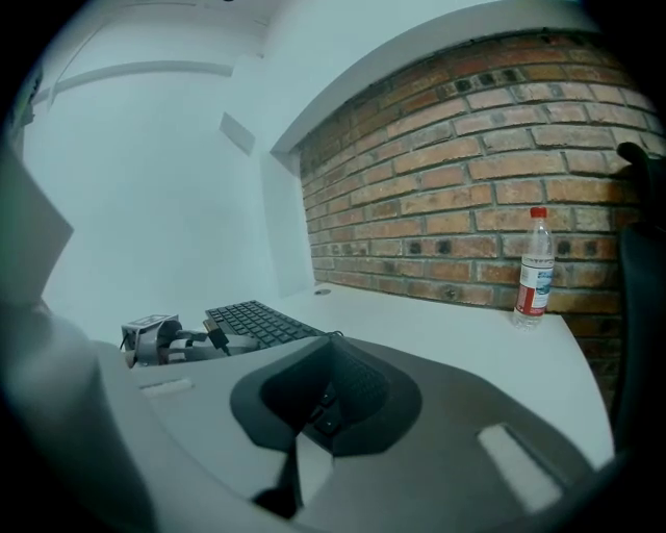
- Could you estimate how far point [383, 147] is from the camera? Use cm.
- 42.3 cm
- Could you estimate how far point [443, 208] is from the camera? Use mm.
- 345 mm
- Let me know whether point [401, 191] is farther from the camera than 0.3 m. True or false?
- true
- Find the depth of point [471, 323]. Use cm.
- 27.4 cm
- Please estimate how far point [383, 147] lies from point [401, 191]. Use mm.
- 163 mm
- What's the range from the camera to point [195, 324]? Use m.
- 0.618 m
